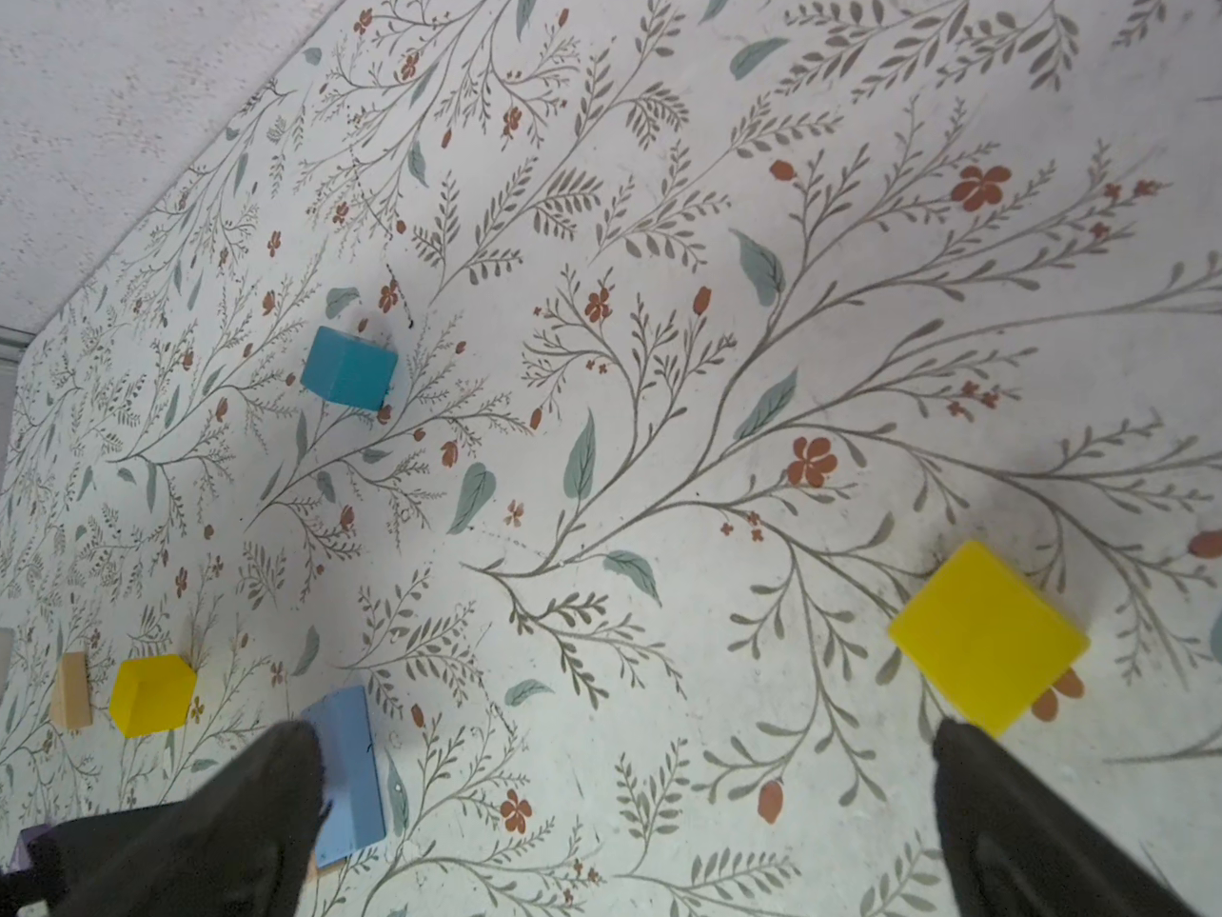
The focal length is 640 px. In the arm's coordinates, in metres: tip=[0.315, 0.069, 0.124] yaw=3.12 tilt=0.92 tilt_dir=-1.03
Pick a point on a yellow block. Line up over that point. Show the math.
Yellow block: at (980, 632)
Spot straight below the gripper: (844, 676)
Error right in the picture: about 0.040 m
Error up in the picture: about 0.014 m
Picture right, in the arm's axes = (cos(yaw), sin(yaw)) = (cos(3.12), sin(3.12)) = (-1.000, 0.022)
Picture up, in the arm's axes = (-sin(yaw), cos(yaw)) = (-0.022, -1.000)
Move = error right * picture right + error up * picture up = 0.040 * (-1.000, 0.022) + 0.014 * (-0.022, -1.000) = (-0.040, -0.013) m
New position = tip + move = (0.315, 0.069) + (-0.040, -0.013) = (0.275, 0.056) m
Distance to move = sqrt((-0.040)^2 + (-0.013)^2) = 0.042 m
Lined up before moving (within 0.02 m)? 0.042 >= 0.02, so no
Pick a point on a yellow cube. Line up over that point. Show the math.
Yellow cube: at (149, 704)
Spot straight below the gripper: (844, 676)
Error right in the picture: about -0.385 m
Error up in the picture: about -0.035 m
Picture right, in the arm's axes = (cos(yaw), sin(yaw)) = (cos(3.12), sin(3.12)) = (-1.000, 0.022)
Picture up, in the arm's axes = (-sin(yaw), cos(yaw)) = (-0.022, -1.000)
Move = error right * picture right + error up * picture up = -0.385 * (-1.000, 0.022) + (-0.035) * (-0.022, -1.000) = (0.386, 0.027) m
New position = tip + move = (0.315, 0.069) + (0.386, 0.027) = (0.701, 0.096) m
Distance to move = sqrt(0.386^2 + 0.027^2) = 0.387 m
Lined up before moving (within 0.02 m)? 0.387 >= 0.02, so no
